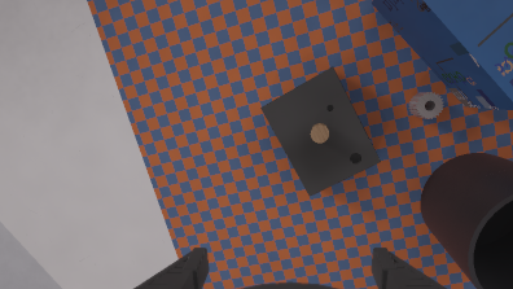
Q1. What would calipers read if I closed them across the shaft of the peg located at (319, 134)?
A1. 13 mm

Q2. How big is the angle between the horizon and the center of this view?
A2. 75°

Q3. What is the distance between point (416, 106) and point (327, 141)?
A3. 73 mm

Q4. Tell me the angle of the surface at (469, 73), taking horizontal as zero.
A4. 90°

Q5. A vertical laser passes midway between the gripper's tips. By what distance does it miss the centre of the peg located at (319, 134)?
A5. 45 mm

